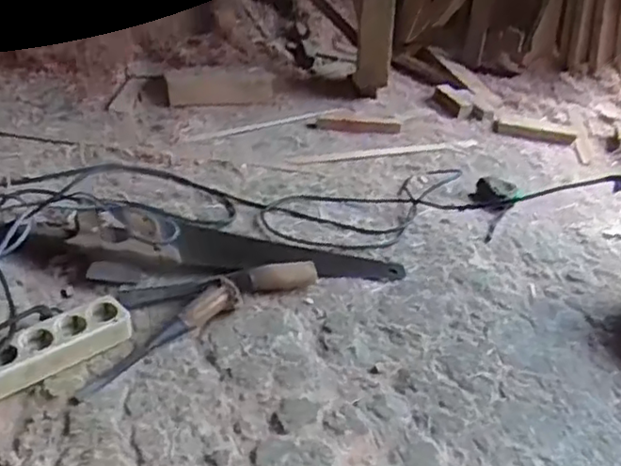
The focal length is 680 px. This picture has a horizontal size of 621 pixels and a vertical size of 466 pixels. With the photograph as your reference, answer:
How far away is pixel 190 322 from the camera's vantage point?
87.4 cm

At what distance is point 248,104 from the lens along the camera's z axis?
5.080ft

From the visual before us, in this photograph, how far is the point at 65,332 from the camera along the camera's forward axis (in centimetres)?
81.8

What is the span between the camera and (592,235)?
123.9 cm

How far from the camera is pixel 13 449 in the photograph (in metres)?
0.707

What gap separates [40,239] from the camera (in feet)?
3.294

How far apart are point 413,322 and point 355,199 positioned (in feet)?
1.143

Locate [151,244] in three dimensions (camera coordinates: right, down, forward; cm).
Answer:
(-23.3, 1.6, 97.6)

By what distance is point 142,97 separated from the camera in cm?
152.9

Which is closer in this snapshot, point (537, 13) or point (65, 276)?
point (65, 276)

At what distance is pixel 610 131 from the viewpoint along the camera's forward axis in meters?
1.577

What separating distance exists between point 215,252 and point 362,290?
0.760 feet

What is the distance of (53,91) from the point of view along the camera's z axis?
1506mm

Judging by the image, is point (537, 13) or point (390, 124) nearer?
point (390, 124)

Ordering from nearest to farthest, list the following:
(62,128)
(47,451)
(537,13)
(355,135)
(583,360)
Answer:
1. (47,451)
2. (583,360)
3. (62,128)
4. (355,135)
5. (537,13)

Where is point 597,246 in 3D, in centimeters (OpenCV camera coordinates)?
(49.8, 2.4, 121.1)

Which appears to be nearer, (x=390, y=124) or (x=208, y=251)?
(x=208, y=251)

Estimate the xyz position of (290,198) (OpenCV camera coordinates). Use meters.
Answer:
(-0.037, -0.063, 1.232)

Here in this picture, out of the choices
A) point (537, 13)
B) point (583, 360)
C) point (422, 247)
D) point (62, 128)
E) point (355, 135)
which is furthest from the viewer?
point (537, 13)

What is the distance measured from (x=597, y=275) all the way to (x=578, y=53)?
878 mm

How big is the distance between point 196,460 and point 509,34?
1532 mm

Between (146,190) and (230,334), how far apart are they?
405mm

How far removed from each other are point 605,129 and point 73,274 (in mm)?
1228
